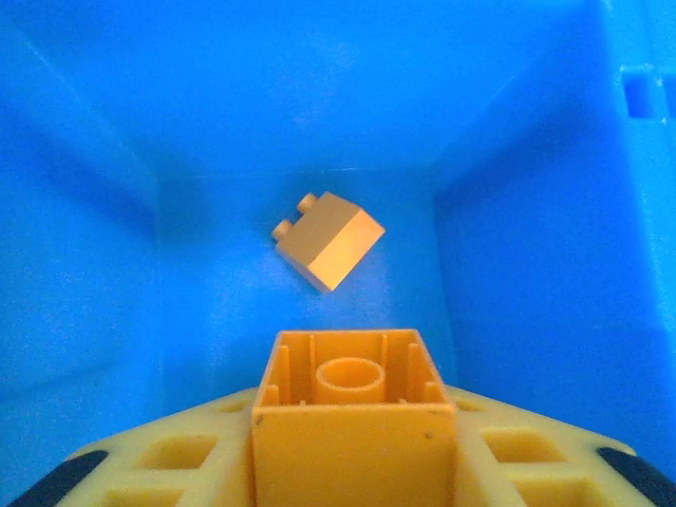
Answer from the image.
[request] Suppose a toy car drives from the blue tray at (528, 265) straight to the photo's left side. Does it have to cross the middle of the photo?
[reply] yes
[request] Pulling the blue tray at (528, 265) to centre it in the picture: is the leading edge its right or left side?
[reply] left
